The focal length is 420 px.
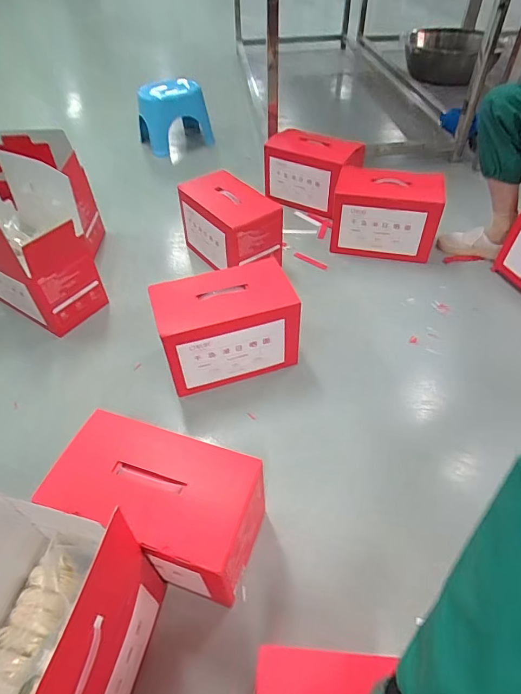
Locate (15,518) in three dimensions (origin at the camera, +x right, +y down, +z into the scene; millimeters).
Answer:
(-327, 229, 565)

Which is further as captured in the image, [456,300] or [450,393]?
[456,300]

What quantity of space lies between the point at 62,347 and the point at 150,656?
2.584 feet

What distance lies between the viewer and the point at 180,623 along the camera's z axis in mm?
675

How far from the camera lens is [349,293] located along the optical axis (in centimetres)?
126.4

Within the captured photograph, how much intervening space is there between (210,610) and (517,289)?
1.179m

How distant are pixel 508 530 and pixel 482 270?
49.27 inches

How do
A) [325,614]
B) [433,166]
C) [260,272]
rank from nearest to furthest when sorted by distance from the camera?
1. [325,614]
2. [260,272]
3. [433,166]

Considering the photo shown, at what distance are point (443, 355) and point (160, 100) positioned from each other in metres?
1.805

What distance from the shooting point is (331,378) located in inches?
41.74

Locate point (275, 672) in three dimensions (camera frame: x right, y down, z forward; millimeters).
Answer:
(17, 364, 474)

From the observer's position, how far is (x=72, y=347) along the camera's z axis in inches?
45.43

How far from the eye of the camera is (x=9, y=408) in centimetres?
100.5

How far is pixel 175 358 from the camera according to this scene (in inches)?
35.69

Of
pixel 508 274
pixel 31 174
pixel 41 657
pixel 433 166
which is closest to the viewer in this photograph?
pixel 41 657

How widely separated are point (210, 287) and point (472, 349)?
70.0cm

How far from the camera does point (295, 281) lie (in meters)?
1.307

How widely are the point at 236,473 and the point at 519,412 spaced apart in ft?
2.433

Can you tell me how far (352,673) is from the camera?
468mm

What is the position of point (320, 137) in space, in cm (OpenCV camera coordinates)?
(21.7, -76.1, 153.7)

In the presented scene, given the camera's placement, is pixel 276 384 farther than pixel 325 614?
Yes

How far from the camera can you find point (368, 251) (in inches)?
55.03

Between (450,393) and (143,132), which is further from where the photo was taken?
(143,132)
